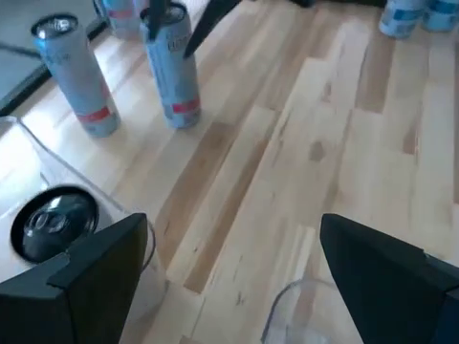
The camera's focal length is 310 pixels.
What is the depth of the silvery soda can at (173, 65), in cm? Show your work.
Physical span: about 5.4 cm
Opposite edges: (152, 71), (195, 61)
Apparent span = sqrt((195 - 152)^2 + (71 - 61)^2) = 44 px
Depth = focal length * physical span / apparent span = 310 * 5.4 / 44 = 38.0 cm
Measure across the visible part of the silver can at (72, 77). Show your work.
Physical span: about 5.3 cm
Opposite edges: (59, 84), (97, 65)
Apparent span = sqrt((97 - 59)^2 + (84 - 65)^2) = 42 px
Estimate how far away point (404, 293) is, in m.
0.068
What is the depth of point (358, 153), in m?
0.399
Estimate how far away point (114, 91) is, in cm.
51.8
